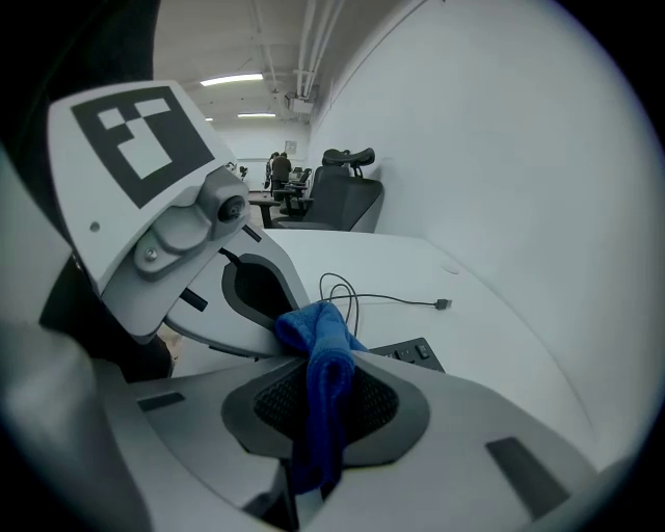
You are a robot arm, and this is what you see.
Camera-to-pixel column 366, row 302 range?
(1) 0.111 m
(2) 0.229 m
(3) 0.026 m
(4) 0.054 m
(2) 0.229 m

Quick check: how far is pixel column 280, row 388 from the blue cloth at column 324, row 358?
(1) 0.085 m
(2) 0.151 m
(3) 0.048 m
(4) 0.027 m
(4) 0.027 m

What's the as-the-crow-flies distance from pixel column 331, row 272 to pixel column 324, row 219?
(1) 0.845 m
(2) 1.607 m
(1) 0.845 m

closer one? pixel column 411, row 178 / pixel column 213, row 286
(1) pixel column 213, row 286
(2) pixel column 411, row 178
(1) pixel column 213, row 286

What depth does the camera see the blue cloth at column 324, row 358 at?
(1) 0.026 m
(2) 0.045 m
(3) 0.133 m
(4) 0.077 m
(4) 0.077 m

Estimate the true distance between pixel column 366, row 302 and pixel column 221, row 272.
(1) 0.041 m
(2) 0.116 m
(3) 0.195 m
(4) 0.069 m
(3) 0.195 m

